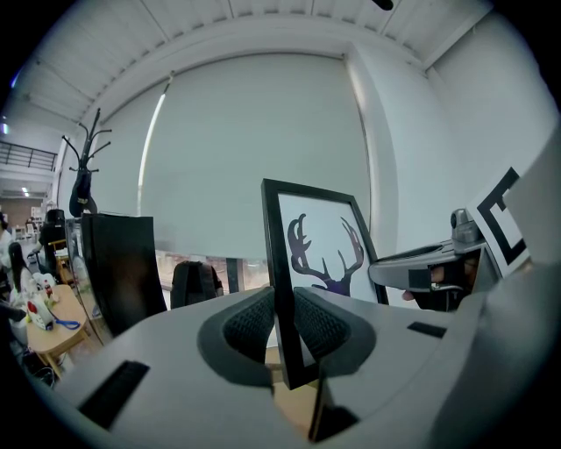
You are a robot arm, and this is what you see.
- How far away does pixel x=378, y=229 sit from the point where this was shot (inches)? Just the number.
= 27.6
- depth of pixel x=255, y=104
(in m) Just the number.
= 0.696
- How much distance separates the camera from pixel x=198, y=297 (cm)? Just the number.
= 65.6
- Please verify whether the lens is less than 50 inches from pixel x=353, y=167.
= yes
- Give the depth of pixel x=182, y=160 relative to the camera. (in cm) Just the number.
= 70.9
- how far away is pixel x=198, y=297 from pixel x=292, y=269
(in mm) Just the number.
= 843
